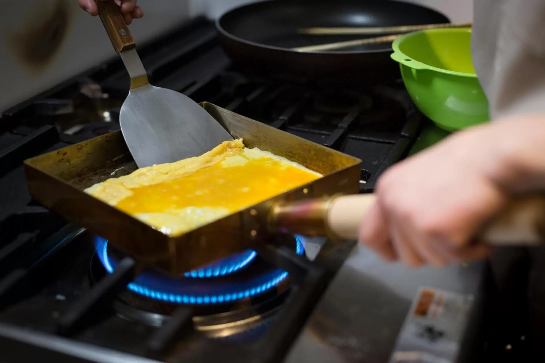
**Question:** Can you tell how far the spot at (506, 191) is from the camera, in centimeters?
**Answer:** about 46.0 cm

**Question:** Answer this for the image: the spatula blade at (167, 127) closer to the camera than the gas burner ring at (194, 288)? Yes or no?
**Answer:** no

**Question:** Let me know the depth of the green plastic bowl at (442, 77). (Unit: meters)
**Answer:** about 0.716 m

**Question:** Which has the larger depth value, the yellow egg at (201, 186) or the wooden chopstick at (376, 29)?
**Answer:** the wooden chopstick

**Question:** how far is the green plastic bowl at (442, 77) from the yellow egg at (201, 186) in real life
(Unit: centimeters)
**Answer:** about 23.2 cm

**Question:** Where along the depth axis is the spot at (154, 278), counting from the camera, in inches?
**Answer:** about 23.1 in

